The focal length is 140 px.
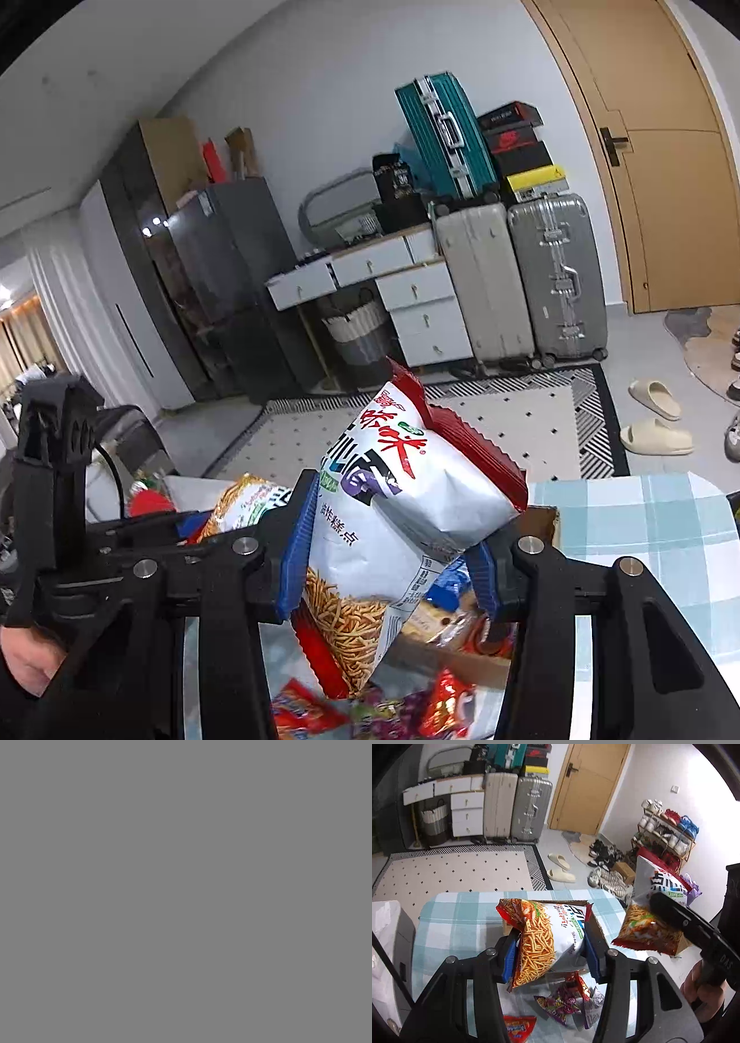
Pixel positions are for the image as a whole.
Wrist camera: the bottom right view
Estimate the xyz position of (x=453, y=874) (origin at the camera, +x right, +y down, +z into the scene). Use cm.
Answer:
(-103.2, -15.7, 123.9)

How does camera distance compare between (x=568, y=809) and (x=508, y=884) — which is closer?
(x=508, y=884)

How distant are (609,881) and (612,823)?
5.694ft

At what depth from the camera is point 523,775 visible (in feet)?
4.21

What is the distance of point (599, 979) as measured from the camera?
66 millimetres

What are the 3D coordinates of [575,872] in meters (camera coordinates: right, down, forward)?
(0.302, -0.220, 1.764)

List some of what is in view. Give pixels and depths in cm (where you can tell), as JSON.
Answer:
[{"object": "cardboard box", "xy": [596, 928]}, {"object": "checked tablecloth", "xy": [459, 921], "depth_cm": 39.3}]

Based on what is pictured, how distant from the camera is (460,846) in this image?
157.2cm

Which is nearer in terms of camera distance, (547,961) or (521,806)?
(547,961)

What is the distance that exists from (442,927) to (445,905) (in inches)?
3.62

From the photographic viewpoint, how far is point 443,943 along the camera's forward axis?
0.32m

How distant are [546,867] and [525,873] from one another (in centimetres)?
28.6

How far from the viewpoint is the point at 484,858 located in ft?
5.00

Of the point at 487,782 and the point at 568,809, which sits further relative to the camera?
the point at 568,809

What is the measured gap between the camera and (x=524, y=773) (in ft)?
4.12

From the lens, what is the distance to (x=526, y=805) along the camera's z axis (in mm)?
1528

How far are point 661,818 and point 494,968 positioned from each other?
2.16 metres

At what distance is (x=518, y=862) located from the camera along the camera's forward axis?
63.46 inches
